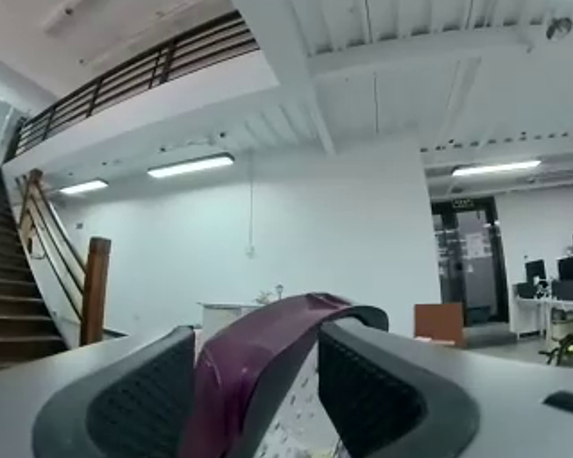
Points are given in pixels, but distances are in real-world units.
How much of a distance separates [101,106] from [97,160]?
2.489ft

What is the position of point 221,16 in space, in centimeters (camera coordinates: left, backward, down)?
(68.3, -239.1, -234.0)

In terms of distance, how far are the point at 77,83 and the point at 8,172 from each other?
3.196m

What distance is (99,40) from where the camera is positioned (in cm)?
452.1

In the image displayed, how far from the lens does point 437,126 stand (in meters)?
2.783

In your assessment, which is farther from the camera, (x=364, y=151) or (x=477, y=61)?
(x=364, y=151)

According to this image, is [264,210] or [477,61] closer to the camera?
[477,61]

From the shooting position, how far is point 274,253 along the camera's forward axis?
3.013m

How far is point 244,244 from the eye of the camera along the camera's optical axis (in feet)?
10.281

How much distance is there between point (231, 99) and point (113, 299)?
3449 millimetres

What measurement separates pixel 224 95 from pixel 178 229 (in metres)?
2.073

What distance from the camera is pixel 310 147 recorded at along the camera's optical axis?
3096 mm

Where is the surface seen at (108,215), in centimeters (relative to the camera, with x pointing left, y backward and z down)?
(292.8, -391.3, -16.5)

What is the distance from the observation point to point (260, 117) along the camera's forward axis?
2.606 m

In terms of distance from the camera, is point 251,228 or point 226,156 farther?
point 251,228

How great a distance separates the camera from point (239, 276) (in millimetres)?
3085

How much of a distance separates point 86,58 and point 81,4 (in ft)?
5.576

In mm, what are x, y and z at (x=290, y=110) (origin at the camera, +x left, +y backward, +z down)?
(-59, -2504, -1169)

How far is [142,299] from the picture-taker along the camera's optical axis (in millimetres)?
3431

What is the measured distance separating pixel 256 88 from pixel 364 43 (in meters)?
0.881

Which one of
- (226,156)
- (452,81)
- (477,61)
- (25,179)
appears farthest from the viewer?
(25,179)

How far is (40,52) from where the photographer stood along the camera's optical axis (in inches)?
153.97

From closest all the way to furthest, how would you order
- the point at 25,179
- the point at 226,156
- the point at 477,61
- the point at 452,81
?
the point at 477,61 < the point at 452,81 < the point at 226,156 < the point at 25,179
